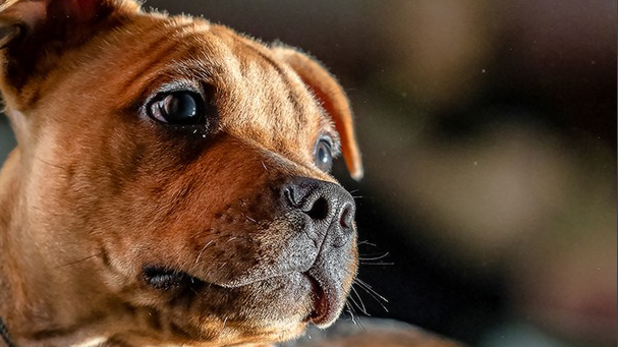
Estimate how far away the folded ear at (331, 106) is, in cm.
368.0
